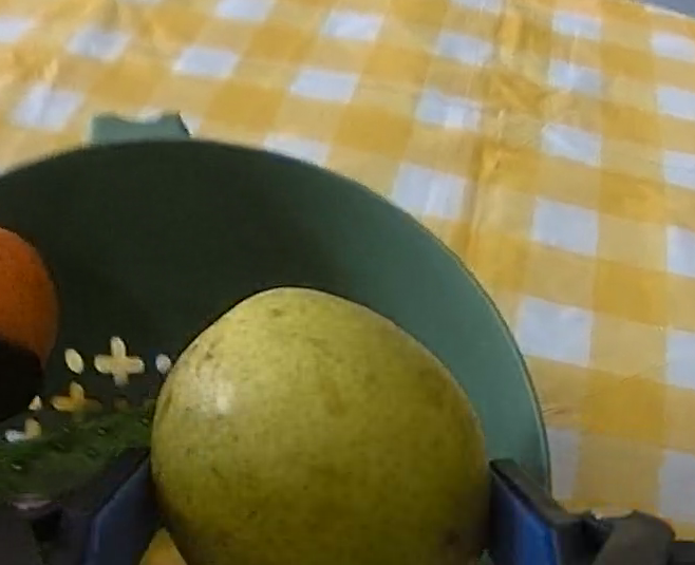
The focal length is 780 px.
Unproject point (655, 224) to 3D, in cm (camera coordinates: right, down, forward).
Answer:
(14.0, -2.6, 34.1)

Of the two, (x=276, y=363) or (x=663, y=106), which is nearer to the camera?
(x=276, y=363)

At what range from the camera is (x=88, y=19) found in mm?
408

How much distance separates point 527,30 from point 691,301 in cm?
19.4

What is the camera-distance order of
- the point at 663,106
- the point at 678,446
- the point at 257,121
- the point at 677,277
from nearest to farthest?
the point at 678,446 < the point at 677,277 < the point at 257,121 < the point at 663,106

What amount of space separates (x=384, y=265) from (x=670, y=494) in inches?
5.31

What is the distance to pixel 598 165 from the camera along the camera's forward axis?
363 mm

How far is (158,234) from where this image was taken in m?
0.248

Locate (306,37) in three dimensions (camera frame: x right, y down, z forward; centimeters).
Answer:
(-2.1, -13.0, 40.8)

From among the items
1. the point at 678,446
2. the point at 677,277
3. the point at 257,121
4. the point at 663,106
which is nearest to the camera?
the point at 678,446

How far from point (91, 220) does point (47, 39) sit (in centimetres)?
20.9

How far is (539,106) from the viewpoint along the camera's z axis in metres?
0.386

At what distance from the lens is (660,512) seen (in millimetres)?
255

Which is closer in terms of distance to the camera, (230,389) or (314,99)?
(230,389)

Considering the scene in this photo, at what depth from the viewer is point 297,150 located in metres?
0.352

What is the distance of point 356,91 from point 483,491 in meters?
0.285

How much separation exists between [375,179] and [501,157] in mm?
62

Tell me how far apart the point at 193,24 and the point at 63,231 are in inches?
8.28

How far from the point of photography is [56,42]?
0.394m

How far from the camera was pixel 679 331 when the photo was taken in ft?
1.000

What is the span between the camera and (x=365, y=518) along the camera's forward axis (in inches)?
4.49

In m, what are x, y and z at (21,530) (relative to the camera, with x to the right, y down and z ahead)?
(-0.040, 0.030, 0.088)

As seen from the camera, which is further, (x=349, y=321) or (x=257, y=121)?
(x=257, y=121)
